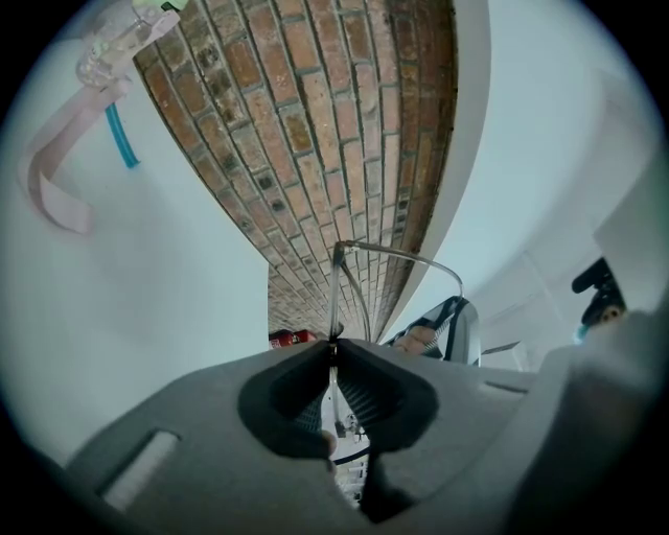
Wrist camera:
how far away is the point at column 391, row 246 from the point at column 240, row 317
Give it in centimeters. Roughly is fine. 68 cm.
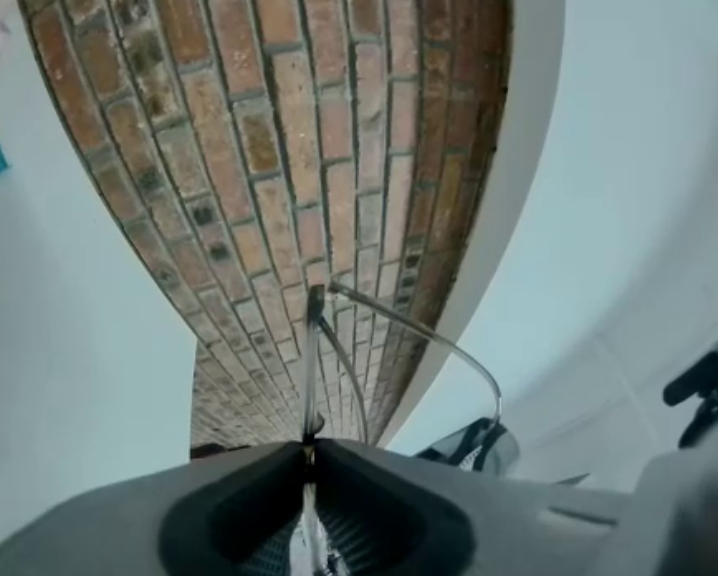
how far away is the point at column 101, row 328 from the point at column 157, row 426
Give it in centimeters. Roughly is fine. 20 cm.
